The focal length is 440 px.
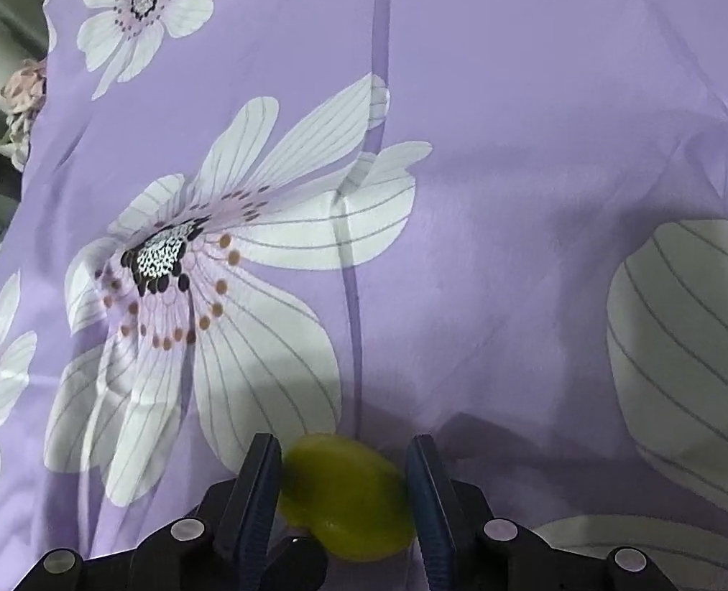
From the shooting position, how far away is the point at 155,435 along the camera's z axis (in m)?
0.180

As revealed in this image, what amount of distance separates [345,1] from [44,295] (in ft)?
1.059

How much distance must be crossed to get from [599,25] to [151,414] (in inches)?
11.63

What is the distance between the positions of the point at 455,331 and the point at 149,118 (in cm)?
33.2

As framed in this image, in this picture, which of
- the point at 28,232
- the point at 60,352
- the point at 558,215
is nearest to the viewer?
the point at 558,215

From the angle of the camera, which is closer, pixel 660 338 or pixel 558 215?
pixel 660 338

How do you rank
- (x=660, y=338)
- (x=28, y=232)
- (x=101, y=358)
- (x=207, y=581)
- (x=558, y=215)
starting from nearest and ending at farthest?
(x=207, y=581), (x=660, y=338), (x=558, y=215), (x=101, y=358), (x=28, y=232)

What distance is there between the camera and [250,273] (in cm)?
17.0

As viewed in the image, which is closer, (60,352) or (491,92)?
(491,92)

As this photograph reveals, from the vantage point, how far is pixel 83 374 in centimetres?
19.1

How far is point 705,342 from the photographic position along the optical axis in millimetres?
91

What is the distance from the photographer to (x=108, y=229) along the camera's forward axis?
0.881 feet

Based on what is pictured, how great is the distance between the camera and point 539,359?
0.406 feet

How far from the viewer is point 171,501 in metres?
0.163

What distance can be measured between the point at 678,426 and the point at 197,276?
18.3cm

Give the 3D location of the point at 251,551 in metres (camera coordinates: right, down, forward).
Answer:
(-0.021, 0.049, 0.073)

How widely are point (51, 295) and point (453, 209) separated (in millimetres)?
301

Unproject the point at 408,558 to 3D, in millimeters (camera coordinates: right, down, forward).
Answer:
(15, 81, 120)

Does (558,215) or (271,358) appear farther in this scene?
(271,358)

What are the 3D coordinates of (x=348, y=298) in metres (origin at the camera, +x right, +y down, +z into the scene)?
(-0.005, 0.001, 0.156)

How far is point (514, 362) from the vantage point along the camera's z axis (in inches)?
5.04

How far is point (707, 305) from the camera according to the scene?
0.303ft

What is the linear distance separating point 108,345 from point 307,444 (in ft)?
0.475
